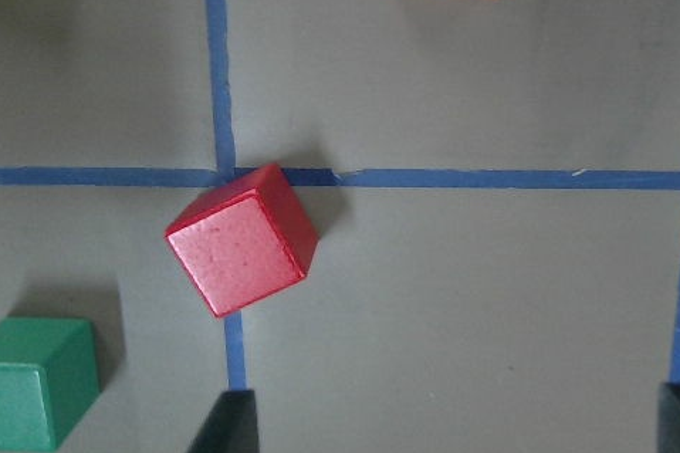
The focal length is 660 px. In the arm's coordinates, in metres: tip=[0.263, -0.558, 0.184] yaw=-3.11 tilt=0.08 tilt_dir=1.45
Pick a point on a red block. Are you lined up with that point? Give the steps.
Red block: at (246, 240)
Spot straight below the gripper: (432, 205)
Error right in the picture ≈ -0.085 m
Error up in the picture ≈ -0.002 m
Picture right, in the arm's axes = (cos(yaw), sin(yaw)) = (cos(-3.11), sin(-3.11)) = (-1.000, -0.032)
Picture up, in the arm's axes = (-sin(yaw), cos(yaw)) = (0.032, -1.000)
Move = error right × picture right + error up × picture up = -0.085 × (-1.000, -0.032) + (-0.002) × (0.032, -1.000) = (0.085, 0.005) m
New position = tip + move = (0.263, -0.558) + (0.085, 0.005) = (0.348, -0.553) m
Length of the move = √(0.085² + 0.005²) = 0.085 m
Lined up (within 0.02 m)? 0.085 ≥ 0.02, so no
